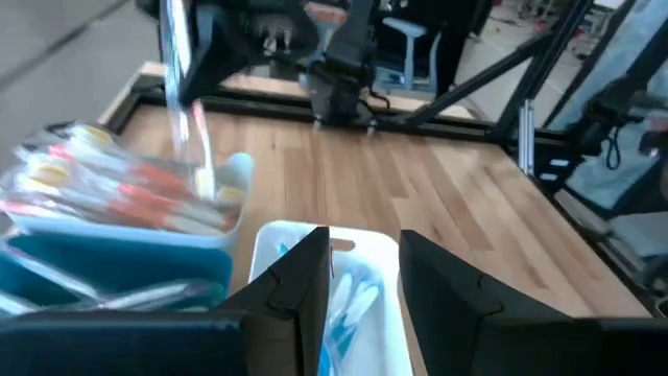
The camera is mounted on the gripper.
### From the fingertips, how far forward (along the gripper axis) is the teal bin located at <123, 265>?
159 millimeters.

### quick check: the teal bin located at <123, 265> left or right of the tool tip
Left.

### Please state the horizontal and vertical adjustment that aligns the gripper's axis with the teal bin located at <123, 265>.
Left: 199 millimeters, down: 109 millimeters.

